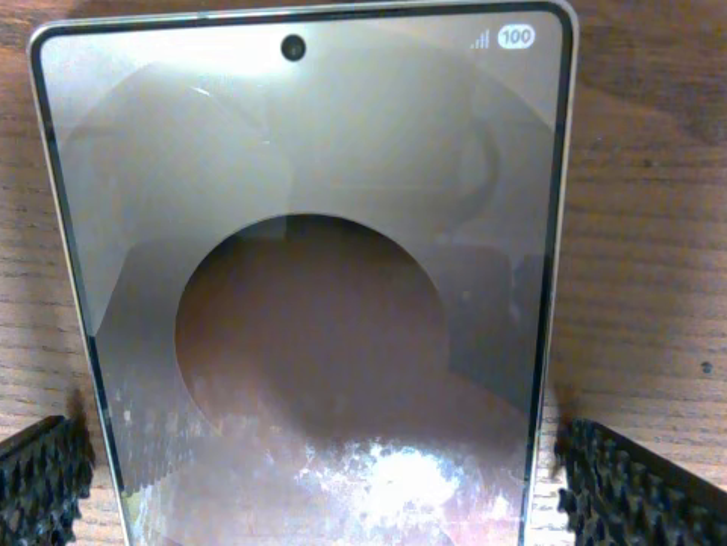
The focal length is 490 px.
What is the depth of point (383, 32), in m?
0.075
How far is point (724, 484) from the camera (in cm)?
9.9
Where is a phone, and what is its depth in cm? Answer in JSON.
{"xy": [305, 152], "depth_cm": 8.0}
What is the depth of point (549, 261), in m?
0.085
